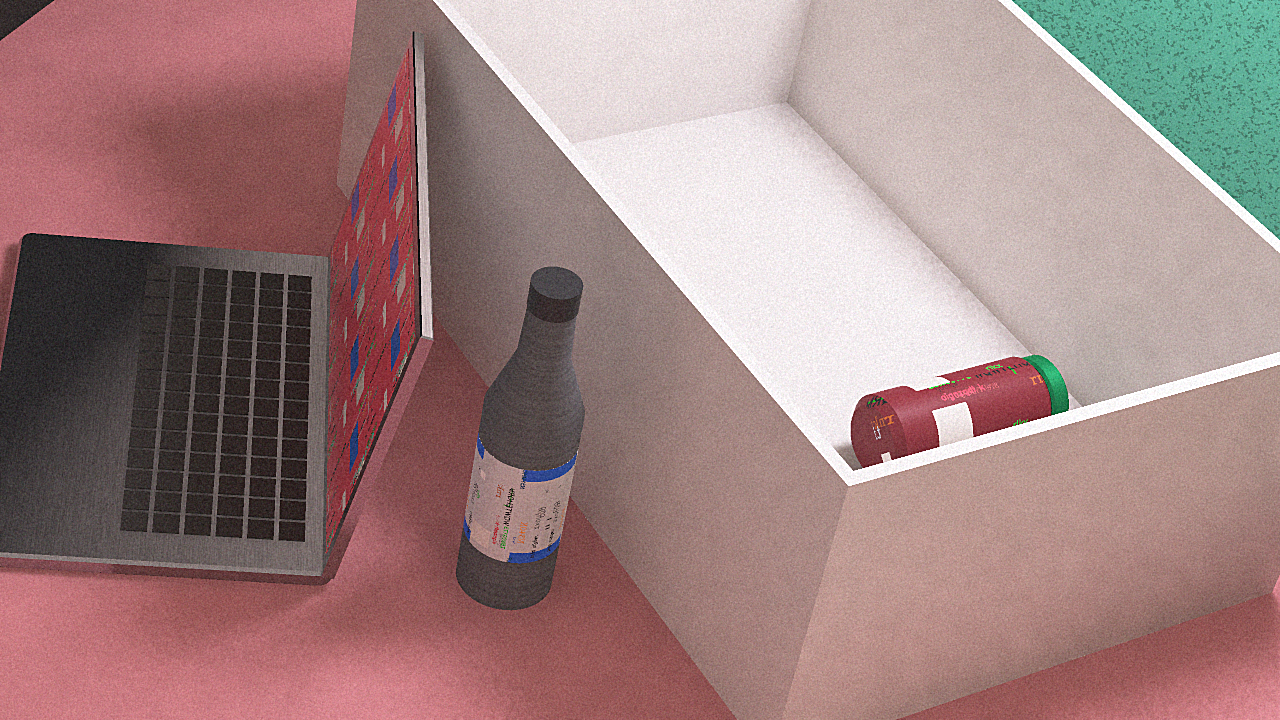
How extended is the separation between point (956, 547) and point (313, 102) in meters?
0.72

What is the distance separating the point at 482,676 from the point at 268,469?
0.669ft

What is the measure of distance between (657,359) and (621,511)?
0.13 metres

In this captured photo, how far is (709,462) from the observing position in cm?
151.8

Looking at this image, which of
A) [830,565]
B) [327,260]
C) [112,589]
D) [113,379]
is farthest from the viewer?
[327,260]

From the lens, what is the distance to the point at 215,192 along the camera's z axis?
73.69 inches

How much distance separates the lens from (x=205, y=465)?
163.0 centimetres

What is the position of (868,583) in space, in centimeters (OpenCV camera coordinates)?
(12.8, 12.5, 146.5)

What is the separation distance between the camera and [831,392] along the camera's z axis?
5.922ft

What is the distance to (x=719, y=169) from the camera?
1.99 m

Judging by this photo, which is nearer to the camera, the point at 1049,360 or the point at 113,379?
the point at 113,379

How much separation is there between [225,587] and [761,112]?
2.263 ft

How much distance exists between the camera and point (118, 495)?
5.242 feet

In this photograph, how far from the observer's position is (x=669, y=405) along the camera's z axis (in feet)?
5.07

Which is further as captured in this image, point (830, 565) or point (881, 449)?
point (881, 449)

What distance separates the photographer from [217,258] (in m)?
1.79

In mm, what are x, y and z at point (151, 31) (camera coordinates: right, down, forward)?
(-378, -254, 2018)
